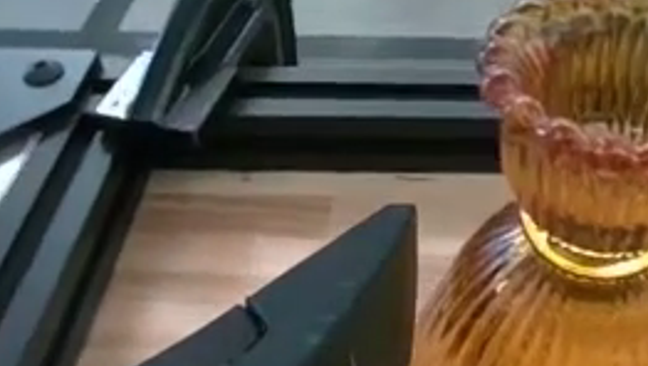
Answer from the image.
(1) Need to know the nearer one: pixel (x=218, y=218) or the amber holder @ (x=594, y=265).
Solution: the amber holder @ (x=594, y=265)
(2) Of the two, pixel (x=181, y=297) and pixel (x=505, y=238), which is closest to the camera?
Solution: pixel (x=505, y=238)
(3) Any idea how far pixel (x=181, y=297) is from the amber holder @ (x=594, y=265)? Roughly is fine.
Solution: around 108 millimeters
(4) which of pixel (x=28, y=58) and pixel (x=503, y=302) does the camera see from farther away
Solution: pixel (x=28, y=58)
(5) Find the distance between pixel (x=300, y=199) and the camera. Roughly is fine.
Solution: around 207 millimeters
(6) Using depth, how far is pixel (x=300, y=199) from pixel (x=503, y=302)? Roughly is fine.
Solution: around 90 millimeters
(7) Give me the range from the camera to pixel (x=594, y=295). Roughly is fine.
Solution: around 114 millimeters
(8) Next, the distance between pixel (x=594, y=295) and pixel (x=505, y=238). Roughly is fine.
Solution: around 19 millimeters
